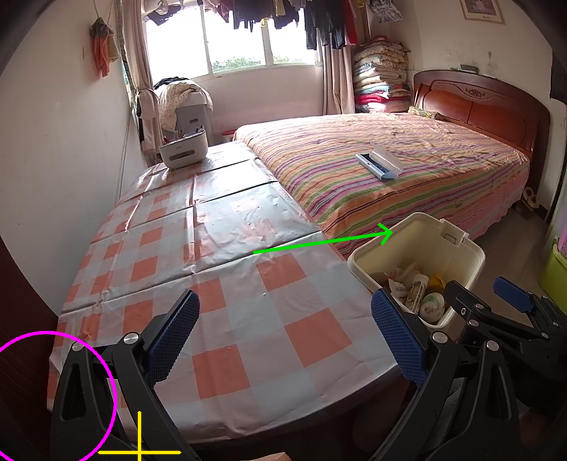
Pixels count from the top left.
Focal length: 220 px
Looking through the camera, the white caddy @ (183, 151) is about 0.76m away.
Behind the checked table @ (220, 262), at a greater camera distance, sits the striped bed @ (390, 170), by 0.14m.
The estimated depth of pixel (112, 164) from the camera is 0.90m.
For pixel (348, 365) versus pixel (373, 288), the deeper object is pixel (373, 288).
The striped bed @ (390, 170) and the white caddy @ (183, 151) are 0.75m apart.
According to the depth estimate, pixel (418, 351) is 0.06m from the camera.
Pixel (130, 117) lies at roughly 1.17m from the camera.
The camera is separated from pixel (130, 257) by 0.37m.
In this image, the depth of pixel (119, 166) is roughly 0.98m.
